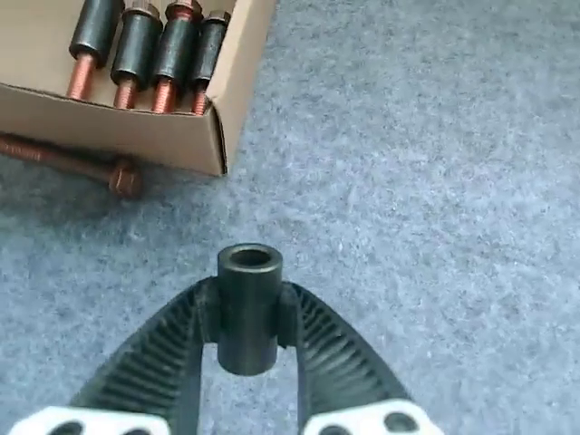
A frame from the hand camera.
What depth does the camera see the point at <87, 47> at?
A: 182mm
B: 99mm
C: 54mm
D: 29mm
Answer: A: 182mm
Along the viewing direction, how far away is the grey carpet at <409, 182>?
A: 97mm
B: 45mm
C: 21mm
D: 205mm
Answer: D: 205mm
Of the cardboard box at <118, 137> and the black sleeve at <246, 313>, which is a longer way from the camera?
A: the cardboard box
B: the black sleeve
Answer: A: the cardboard box
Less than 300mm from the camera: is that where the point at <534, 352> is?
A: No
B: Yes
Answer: B: Yes
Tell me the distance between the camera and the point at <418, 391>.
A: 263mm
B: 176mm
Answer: B: 176mm
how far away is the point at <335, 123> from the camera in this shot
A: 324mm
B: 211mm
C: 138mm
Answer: B: 211mm
